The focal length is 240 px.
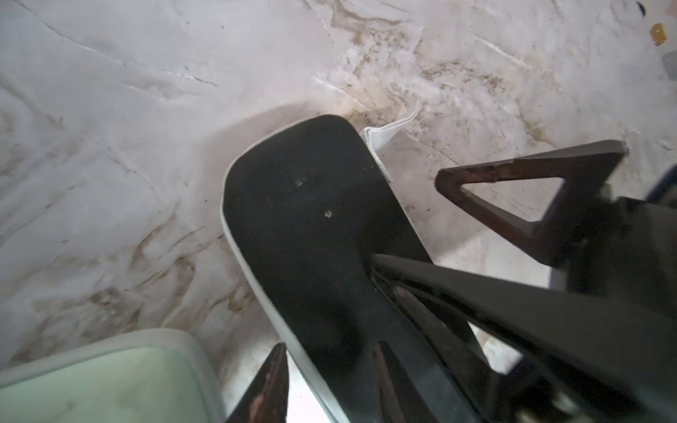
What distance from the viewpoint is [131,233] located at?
12.2cm

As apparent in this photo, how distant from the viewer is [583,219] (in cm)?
11.9

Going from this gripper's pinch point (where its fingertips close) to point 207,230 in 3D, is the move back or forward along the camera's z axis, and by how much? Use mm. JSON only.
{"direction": "forward", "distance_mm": 37}

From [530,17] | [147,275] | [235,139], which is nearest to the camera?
[147,275]

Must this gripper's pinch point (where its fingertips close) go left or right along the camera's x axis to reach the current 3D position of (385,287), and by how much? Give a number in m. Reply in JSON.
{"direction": "right", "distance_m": 0.022}

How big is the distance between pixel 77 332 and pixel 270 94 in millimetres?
153

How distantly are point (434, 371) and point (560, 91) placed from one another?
0.284m

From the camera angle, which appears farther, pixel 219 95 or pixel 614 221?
pixel 219 95

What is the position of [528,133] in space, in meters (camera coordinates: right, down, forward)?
(0.176, -0.073, 0.215)

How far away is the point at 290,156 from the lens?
4.47 inches

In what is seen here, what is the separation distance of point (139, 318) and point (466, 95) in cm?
26.7

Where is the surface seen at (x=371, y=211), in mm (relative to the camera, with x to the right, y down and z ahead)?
(19, -4, 120)

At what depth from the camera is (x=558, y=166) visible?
116 mm

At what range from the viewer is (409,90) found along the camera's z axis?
0.184 metres

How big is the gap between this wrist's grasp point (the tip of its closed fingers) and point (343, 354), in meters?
0.014

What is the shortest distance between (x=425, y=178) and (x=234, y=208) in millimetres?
136

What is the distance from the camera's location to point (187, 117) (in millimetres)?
136

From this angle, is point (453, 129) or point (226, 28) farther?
point (453, 129)

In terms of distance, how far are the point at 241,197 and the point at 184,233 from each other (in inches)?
1.92

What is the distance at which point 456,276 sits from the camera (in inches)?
3.10

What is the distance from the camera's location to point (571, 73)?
9.62 inches

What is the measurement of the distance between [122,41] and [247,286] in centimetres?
14.6

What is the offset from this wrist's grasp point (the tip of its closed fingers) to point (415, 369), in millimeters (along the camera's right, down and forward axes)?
(39, 17, 19)

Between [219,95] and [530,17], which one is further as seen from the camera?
[530,17]

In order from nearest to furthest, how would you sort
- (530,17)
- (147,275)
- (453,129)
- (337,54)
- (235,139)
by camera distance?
(147,275)
(235,139)
(337,54)
(453,129)
(530,17)

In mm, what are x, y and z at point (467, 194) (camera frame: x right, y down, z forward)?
(84, -15, 150)

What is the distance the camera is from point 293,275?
0.106 m
